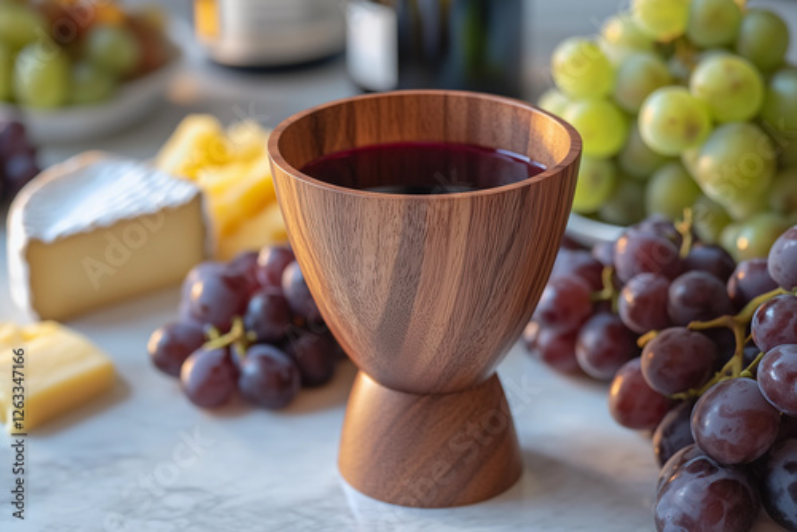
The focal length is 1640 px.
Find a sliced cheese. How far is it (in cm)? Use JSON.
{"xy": [101, 234], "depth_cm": 55.7}
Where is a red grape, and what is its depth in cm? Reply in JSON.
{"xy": [735, 422], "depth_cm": 41.7}
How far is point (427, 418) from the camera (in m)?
0.45
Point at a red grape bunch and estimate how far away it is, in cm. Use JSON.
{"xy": [246, 333], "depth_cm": 50.9}
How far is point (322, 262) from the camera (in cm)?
42.1
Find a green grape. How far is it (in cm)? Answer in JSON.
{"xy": [735, 163], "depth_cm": 51.2}
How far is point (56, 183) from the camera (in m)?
0.58
